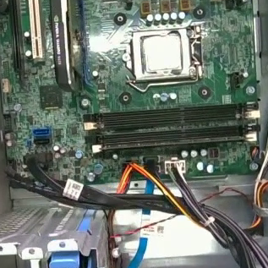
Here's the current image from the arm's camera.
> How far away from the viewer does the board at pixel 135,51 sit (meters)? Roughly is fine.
0.33 meters.
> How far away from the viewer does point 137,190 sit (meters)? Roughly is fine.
0.31 meters.
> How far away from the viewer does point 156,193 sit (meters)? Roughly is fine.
0.29 meters.
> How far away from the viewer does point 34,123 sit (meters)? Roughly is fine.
0.32 meters.
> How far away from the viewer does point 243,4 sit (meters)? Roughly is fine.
0.33 meters.
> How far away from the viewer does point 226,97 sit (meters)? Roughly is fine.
0.33 meters.
